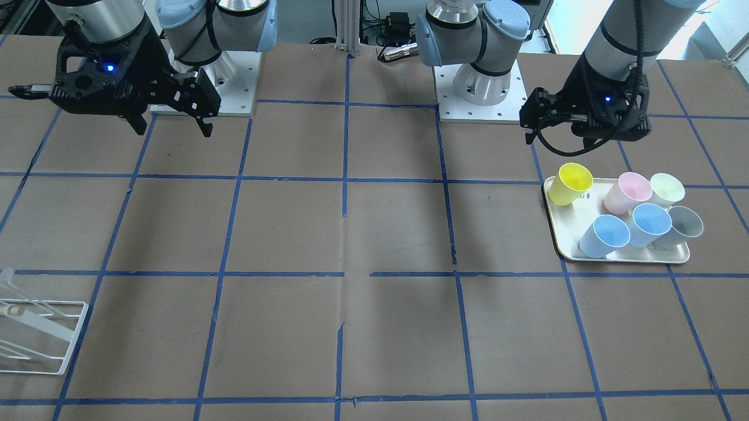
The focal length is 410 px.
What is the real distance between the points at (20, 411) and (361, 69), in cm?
104.6
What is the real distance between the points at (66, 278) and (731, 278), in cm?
140.1
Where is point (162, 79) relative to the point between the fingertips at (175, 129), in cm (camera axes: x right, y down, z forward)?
3.2, -3.8, -9.3
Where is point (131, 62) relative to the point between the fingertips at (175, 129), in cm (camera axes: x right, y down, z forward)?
2.4, -4.1, -14.0
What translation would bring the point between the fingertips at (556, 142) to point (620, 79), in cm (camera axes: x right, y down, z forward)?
-0.1, -4.3, -17.0
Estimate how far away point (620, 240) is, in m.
0.862
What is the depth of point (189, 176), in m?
0.950
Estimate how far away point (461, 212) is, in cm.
94.0
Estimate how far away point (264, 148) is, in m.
1.003
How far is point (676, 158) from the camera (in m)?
1.047
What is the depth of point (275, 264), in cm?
86.1
